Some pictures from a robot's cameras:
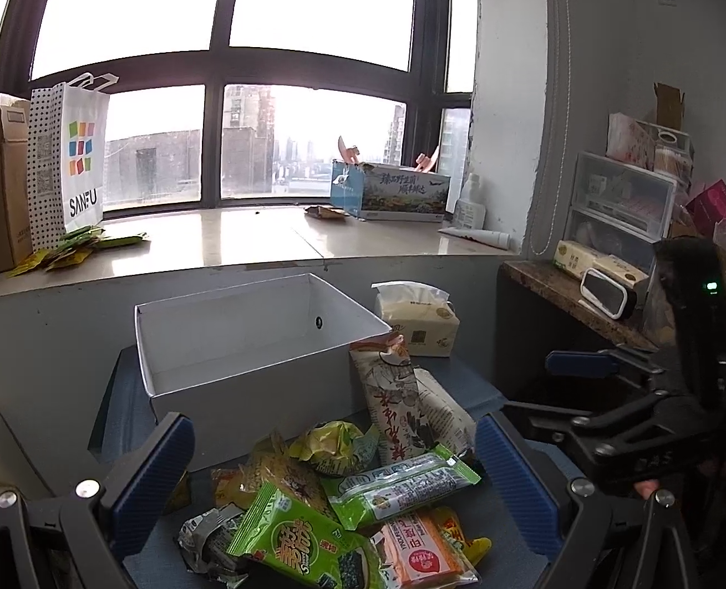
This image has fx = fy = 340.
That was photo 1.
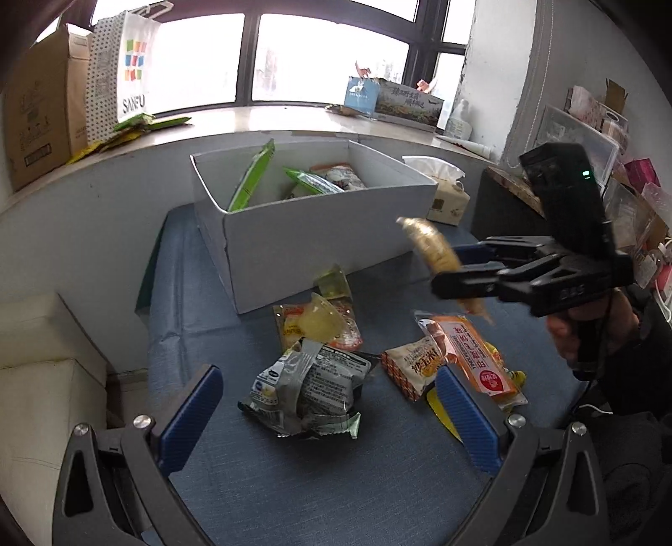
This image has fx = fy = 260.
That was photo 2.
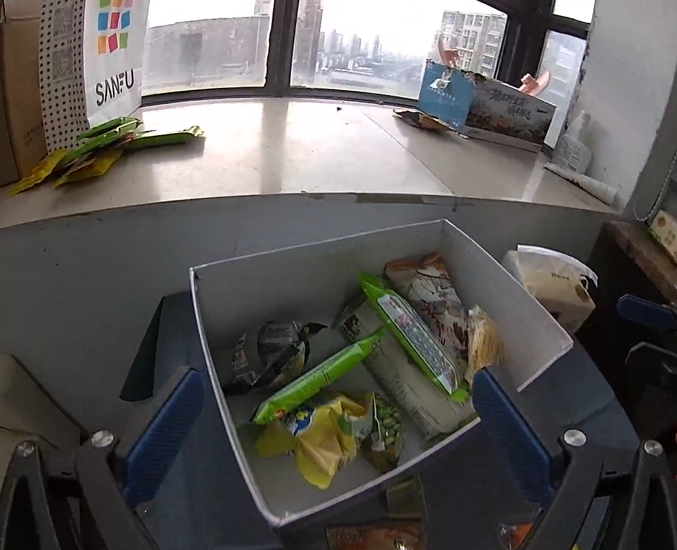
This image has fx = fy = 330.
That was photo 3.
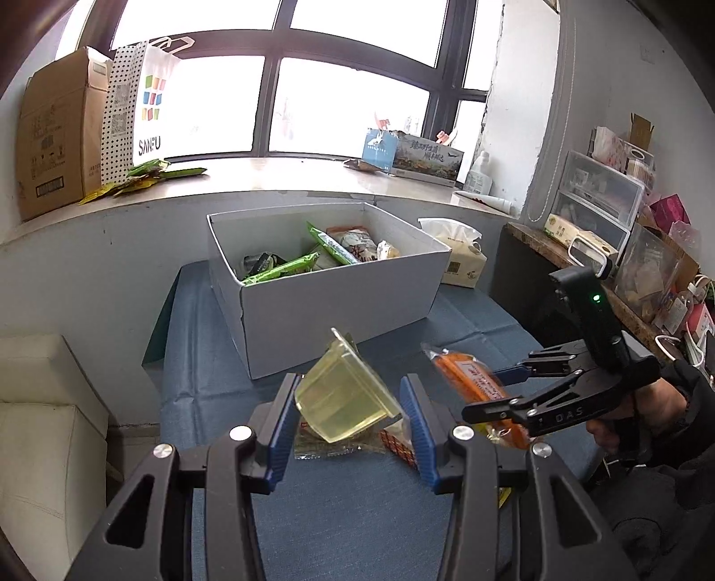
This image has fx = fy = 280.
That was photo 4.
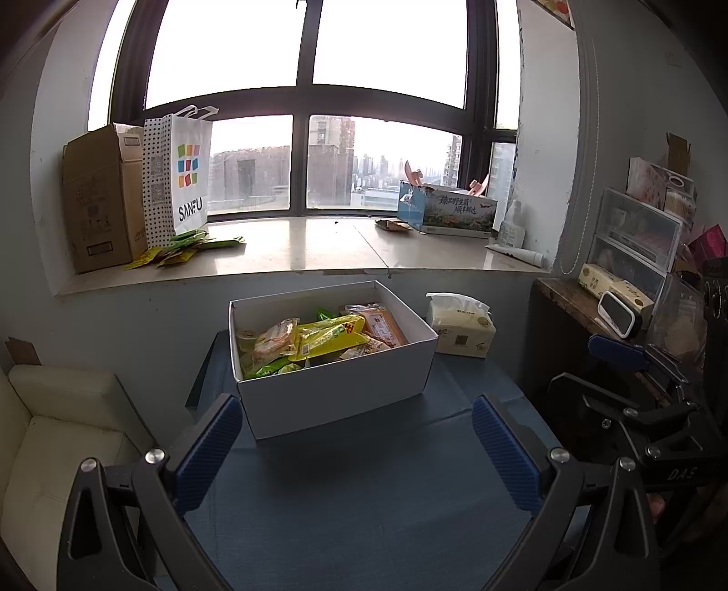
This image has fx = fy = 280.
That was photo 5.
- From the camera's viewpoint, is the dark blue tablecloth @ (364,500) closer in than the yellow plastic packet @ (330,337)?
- Yes.
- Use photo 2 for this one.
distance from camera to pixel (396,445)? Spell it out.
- Nineteen centimetres.
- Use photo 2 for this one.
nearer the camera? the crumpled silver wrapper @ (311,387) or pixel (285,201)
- The crumpled silver wrapper @ (311,387).
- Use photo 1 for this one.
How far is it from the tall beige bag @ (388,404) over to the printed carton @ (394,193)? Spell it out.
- Seventy-two centimetres.
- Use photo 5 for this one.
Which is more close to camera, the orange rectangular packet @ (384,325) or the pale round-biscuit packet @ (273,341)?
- The pale round-biscuit packet.
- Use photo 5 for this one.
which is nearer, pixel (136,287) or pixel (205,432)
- Pixel (205,432).
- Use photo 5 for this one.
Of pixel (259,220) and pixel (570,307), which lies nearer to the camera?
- Pixel (570,307).
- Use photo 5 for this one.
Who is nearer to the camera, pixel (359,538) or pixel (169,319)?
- Pixel (359,538).
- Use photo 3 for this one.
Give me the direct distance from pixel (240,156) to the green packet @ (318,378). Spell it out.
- Thirty-two centimetres.
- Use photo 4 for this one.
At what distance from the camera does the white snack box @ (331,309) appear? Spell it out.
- Twenty-nine centimetres.
